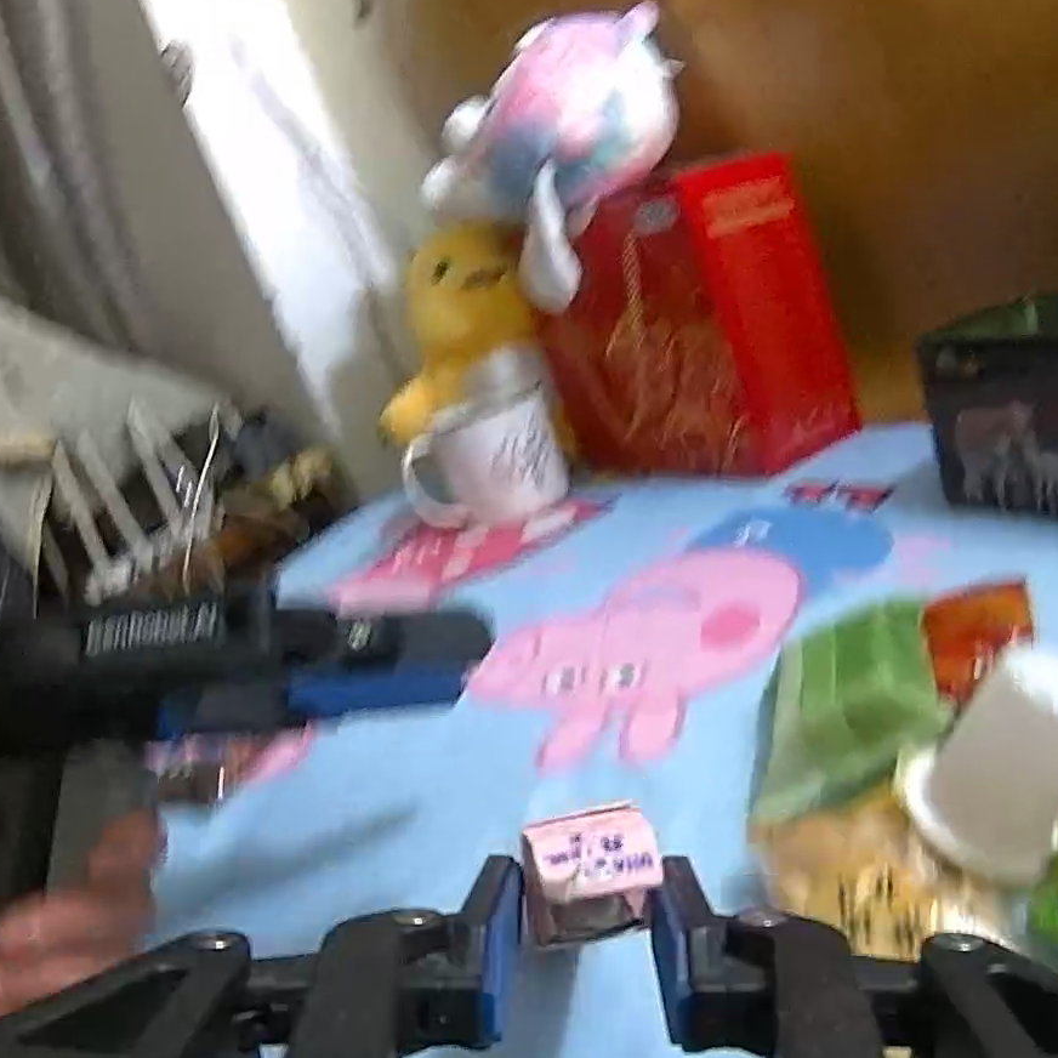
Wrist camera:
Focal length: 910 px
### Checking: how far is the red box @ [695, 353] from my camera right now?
53.2 centimeters.

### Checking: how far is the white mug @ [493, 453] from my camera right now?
61.6 centimeters.

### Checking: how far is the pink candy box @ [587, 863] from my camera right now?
13.4 centimeters.

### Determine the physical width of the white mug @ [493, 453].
11.4 centimeters.

